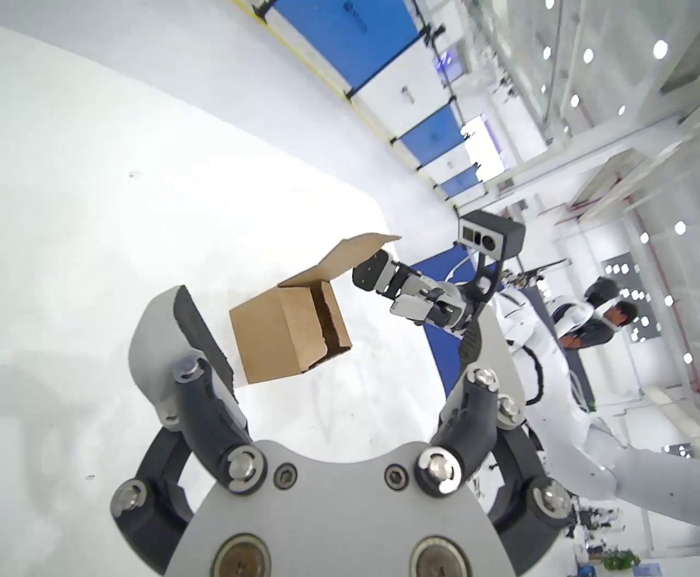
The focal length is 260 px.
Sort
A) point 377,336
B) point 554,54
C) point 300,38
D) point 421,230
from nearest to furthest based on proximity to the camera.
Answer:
point 377,336 < point 300,38 < point 421,230 < point 554,54

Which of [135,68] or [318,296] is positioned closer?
[318,296]

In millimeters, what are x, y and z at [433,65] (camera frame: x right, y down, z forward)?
(1136, -2812, 3042)

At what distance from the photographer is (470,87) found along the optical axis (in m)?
5.358

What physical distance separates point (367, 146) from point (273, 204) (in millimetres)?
3336

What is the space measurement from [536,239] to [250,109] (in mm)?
7117

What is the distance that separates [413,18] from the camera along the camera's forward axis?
242.5 centimetres

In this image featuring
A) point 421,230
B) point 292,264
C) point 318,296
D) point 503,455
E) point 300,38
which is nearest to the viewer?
point 503,455

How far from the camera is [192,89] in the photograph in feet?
4.095

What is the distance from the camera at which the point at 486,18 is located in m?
4.560

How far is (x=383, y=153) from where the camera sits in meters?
3.697

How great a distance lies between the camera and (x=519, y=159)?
5.640 meters

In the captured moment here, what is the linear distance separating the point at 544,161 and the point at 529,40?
2.392 m

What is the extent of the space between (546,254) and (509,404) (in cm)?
780.1

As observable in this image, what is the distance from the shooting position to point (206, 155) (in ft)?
1.043

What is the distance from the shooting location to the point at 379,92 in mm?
3217

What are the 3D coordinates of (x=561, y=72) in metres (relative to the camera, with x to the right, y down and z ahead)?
(4.262, -4.313, 4.556)

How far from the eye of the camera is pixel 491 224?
0.890 feet

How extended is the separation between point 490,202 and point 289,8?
18.624ft

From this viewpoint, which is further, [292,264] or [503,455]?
[292,264]

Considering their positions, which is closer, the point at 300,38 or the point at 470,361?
the point at 470,361

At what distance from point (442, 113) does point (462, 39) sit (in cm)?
262.5

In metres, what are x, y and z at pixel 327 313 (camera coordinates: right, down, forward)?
(-0.013, 0.018, 0.270)
